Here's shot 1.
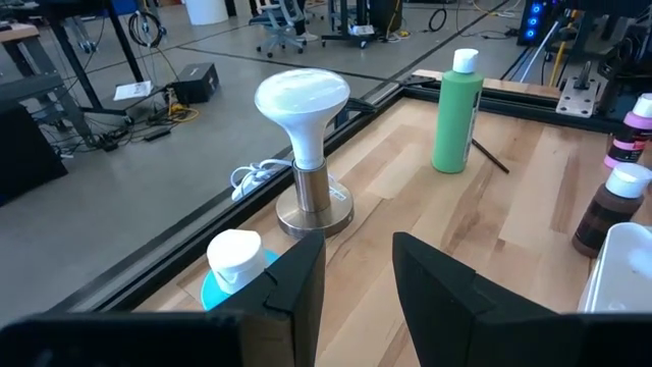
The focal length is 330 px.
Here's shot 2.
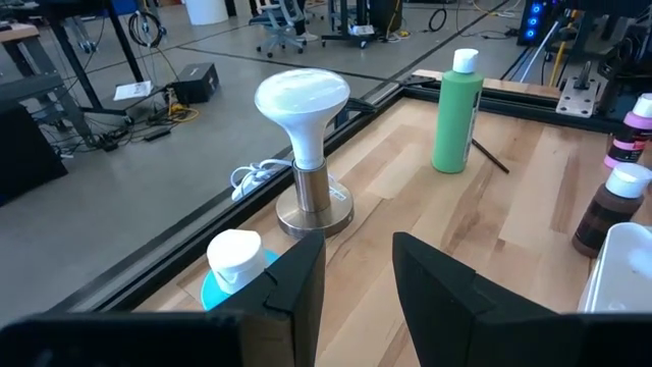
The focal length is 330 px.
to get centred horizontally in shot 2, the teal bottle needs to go left.
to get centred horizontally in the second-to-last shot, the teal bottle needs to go left.
